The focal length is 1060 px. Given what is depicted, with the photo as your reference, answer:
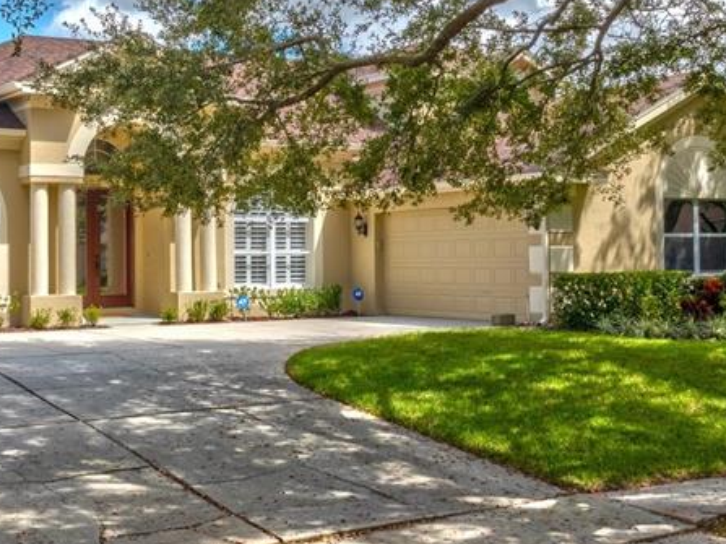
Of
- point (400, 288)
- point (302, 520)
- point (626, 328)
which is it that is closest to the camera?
point (302, 520)

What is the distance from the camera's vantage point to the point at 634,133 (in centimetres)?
1236

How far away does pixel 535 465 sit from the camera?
8403 mm

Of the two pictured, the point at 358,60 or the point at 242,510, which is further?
the point at 358,60

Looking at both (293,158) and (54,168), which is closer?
(293,158)

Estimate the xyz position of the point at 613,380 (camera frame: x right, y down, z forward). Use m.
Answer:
(2.58, 1.12, 11.12)

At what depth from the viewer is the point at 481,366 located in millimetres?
11784

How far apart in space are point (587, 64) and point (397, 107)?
220 cm

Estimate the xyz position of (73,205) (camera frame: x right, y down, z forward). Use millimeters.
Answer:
(-5394, -1248, 19692)

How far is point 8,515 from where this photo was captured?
6.85 meters

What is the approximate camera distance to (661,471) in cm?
842

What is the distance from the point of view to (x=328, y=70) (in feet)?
32.4

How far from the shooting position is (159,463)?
326 inches

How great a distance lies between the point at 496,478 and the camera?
8.15 m

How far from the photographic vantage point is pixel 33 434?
30.4 ft

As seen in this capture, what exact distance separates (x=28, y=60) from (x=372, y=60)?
13928mm

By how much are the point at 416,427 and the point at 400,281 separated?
1293 centimetres

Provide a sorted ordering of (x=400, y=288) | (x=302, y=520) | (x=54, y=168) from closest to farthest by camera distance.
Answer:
(x=302, y=520), (x=54, y=168), (x=400, y=288)

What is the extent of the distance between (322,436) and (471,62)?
13.4ft

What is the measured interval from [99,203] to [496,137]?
12.8 m

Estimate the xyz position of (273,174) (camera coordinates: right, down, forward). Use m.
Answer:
(-0.89, -0.98, 10.57)

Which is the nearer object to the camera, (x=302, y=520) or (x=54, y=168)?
(x=302, y=520)

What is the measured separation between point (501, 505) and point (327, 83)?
4444 mm
